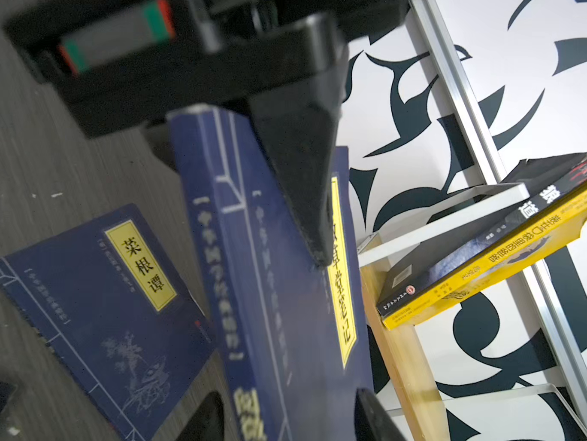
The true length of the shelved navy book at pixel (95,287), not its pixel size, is 0.182 m.
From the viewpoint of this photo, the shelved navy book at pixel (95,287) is 0.260 m away.
